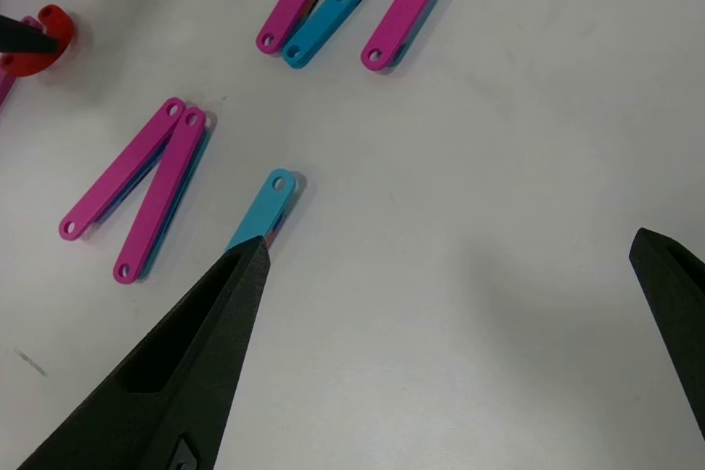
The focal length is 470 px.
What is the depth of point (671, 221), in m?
0.242
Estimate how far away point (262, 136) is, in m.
0.319
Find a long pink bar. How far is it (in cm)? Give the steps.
Position in the image: (102, 195)
Edge pixels: (64, 238), (182, 102)
Size in the image = sqrt((182 - 64)**2 + (238 - 102)**2) = 180 px
Real size ~ 13.0 cm
Distance from the camera = focal length * real size / size in the image = 470 * 13.0 / 180 = 33.9 cm
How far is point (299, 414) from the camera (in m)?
0.271
